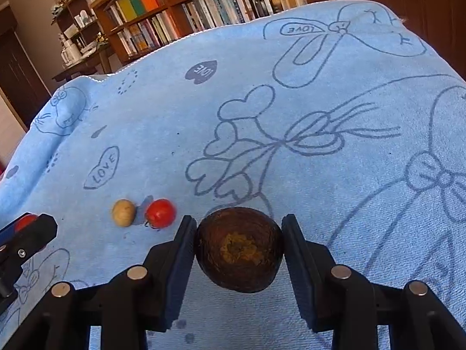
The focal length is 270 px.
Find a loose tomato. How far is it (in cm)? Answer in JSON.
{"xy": [161, 213], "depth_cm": 22.6}
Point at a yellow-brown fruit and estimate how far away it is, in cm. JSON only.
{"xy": [123, 213], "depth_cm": 24.3}
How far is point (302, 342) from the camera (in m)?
0.128
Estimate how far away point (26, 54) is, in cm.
399.8
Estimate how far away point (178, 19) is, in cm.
141.1
